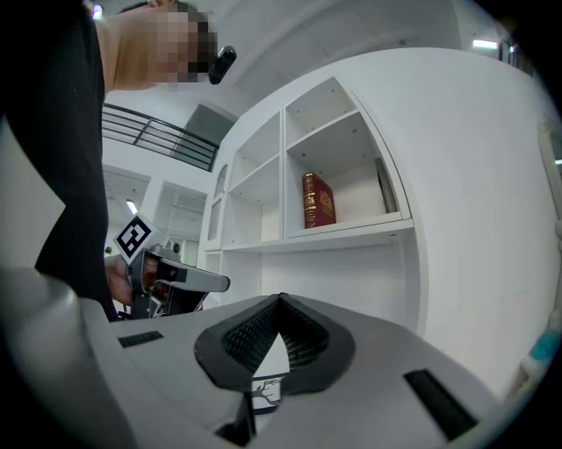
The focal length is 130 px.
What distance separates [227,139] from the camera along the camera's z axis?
2.116 m

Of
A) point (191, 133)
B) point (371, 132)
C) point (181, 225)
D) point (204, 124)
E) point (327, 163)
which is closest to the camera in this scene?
point (371, 132)

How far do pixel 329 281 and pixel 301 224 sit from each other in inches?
10.58

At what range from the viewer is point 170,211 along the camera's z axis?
110.43 inches

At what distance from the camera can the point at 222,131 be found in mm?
2959

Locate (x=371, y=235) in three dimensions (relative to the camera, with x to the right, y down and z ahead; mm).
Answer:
(175, 15, 227)

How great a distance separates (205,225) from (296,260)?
69.03 inches

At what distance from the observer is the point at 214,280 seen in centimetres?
17.1

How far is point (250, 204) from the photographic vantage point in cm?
78.9

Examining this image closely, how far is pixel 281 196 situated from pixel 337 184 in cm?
29.0

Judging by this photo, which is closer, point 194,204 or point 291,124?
point 291,124

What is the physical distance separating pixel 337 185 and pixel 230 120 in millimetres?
4294

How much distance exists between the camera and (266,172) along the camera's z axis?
0.540 metres

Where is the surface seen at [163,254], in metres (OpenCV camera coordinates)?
(-0.175, 0.041, 0.159)

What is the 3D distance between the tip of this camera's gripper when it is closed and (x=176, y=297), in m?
0.195

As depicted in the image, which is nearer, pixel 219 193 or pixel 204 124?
pixel 219 193

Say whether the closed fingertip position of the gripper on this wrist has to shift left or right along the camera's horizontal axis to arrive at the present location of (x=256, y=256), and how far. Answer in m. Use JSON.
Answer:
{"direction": "left", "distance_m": 0.133}

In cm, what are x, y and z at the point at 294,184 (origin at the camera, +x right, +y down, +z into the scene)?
(4.5, -14.1, 41.8)

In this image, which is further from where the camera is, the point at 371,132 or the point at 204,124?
the point at 204,124

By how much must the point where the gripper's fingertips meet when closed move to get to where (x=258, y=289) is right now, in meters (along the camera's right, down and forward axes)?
(-0.121, 0.310, 0.619)

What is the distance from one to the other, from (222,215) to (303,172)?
45.2 cm

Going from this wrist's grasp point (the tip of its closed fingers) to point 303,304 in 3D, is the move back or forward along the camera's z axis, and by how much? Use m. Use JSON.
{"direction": "back", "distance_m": 0.019}

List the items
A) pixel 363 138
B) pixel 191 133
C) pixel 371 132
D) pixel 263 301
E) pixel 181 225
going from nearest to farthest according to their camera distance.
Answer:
pixel 263 301, pixel 371 132, pixel 363 138, pixel 191 133, pixel 181 225

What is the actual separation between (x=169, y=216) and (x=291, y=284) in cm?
382.2

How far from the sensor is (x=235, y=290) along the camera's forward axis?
2.046 ft

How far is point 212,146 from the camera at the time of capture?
2525 millimetres

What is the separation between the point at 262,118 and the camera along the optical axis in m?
1.222
